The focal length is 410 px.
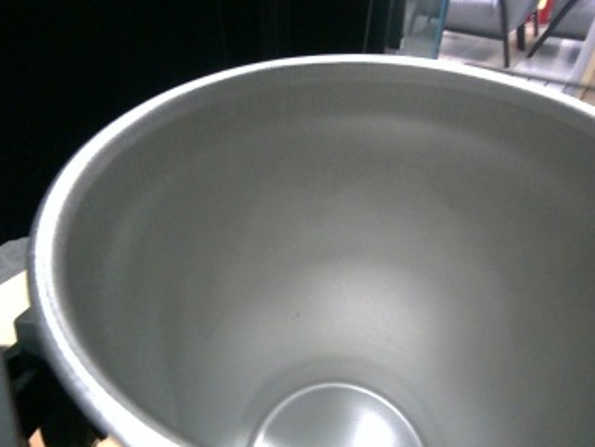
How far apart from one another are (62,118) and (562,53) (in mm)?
3382

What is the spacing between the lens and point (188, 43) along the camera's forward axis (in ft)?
3.843

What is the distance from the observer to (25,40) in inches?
34.36

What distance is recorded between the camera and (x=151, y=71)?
3.651 ft

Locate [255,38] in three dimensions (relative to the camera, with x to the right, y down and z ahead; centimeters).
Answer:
(-14.1, -62.8, 137.2)

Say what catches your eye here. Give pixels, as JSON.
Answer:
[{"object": "cup", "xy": [363, 280]}]

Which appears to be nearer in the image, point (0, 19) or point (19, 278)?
point (19, 278)

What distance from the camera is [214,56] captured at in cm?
125.9

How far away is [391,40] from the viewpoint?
4.399 ft

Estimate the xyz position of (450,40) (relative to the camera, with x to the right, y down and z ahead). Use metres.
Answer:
(1.239, -1.480, 3.209)

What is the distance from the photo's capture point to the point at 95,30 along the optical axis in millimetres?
968

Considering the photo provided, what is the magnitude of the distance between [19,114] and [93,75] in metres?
0.192

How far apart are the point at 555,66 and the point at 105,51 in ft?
9.685

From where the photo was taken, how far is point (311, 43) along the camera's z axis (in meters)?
1.346

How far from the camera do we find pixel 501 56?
292.0cm

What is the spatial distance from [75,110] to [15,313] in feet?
2.703
